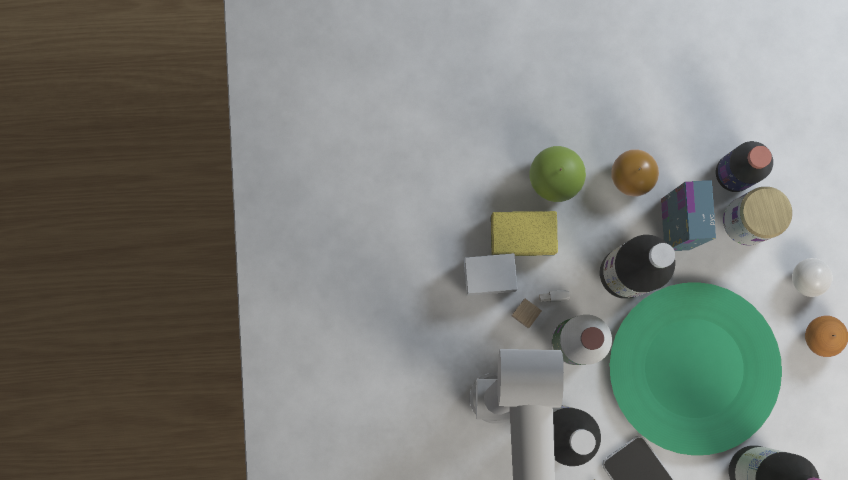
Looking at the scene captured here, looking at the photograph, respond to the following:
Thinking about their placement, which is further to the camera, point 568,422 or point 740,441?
point 740,441

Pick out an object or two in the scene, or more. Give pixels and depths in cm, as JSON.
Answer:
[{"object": "bottle", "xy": [582, 340], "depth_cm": 166.1}]

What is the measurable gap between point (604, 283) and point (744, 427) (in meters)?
0.291

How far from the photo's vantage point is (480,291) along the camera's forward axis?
1829 mm

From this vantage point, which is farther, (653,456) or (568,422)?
(653,456)

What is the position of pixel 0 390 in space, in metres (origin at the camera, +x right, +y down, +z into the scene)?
(-0.894, 0.318, 2.671)

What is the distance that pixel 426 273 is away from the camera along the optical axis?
1881 mm

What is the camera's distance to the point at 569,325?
5.644 feet

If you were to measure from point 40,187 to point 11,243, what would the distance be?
13.4cm

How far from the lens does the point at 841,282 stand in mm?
1879

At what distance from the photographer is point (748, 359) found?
186.1cm

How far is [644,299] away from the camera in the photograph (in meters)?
1.862

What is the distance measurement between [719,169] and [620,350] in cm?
30.5

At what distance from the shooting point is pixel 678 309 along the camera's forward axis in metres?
1.866

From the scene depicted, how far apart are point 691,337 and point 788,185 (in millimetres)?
273

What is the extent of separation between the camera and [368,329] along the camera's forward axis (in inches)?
73.71

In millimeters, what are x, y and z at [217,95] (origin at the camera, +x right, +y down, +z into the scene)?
(-446, -312, 2736)
